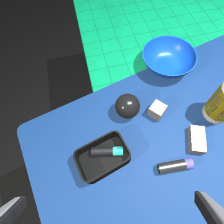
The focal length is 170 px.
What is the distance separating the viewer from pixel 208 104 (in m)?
0.341

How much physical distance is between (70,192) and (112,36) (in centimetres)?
44.1

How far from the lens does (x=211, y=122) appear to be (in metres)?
0.359

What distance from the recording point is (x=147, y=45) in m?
0.433

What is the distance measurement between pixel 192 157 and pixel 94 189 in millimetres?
209

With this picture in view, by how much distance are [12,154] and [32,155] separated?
0.816 metres

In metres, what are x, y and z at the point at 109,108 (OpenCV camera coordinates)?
(-0.005, -0.008, 0.404)

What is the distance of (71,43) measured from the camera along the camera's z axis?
1.453 metres

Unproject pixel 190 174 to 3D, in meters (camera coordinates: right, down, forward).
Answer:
(0.158, 0.126, 0.316)

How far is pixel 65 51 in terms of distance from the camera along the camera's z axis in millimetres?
1418

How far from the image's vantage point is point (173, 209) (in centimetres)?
29.3

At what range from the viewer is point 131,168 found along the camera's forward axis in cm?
33.5

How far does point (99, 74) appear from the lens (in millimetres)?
457

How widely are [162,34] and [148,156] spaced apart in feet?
1.273
